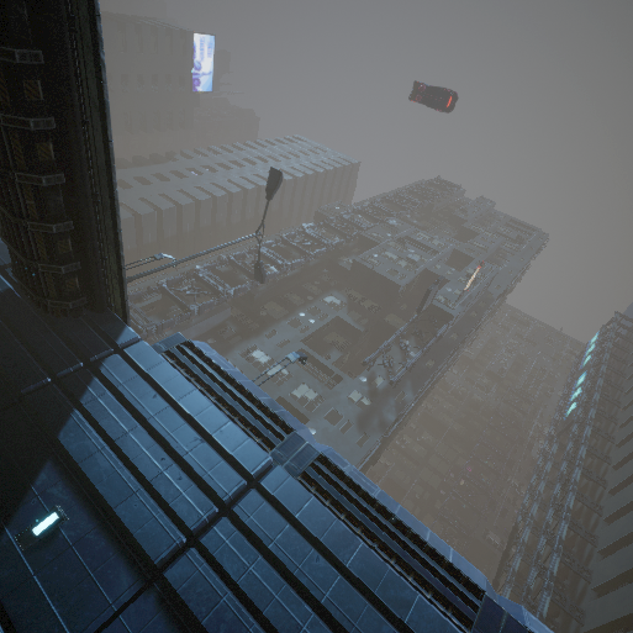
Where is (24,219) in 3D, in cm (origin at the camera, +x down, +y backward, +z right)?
(-266, -1033, -800)

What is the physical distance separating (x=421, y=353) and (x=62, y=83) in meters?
31.1

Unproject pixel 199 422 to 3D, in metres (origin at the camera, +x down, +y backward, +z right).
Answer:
(2.92, -10.66, -3.24)

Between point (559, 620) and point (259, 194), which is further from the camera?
point (259, 194)

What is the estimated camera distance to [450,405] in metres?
69.3

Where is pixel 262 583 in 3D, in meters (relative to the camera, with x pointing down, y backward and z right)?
(5.55, -8.12, -1.14)

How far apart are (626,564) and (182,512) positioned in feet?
93.1

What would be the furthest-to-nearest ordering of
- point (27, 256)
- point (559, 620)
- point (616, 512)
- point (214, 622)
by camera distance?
point (616, 512)
point (559, 620)
point (27, 256)
point (214, 622)

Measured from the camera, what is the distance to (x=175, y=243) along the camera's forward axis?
175 ft

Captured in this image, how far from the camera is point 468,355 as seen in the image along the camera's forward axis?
78490 mm

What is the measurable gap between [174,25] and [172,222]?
4805cm

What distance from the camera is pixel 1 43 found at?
7892 mm

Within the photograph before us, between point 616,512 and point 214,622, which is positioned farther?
point 616,512

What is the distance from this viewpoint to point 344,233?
1922 inches

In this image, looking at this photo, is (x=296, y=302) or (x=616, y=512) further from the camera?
(x=296, y=302)

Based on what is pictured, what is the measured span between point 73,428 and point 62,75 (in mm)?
8390

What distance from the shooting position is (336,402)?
31.1 meters

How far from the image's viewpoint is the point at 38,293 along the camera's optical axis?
1181 cm

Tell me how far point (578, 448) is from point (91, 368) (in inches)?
1578

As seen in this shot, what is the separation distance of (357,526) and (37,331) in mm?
11014

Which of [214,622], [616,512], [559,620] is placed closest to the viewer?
[214,622]

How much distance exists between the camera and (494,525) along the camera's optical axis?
5296cm

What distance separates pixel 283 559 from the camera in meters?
8.56
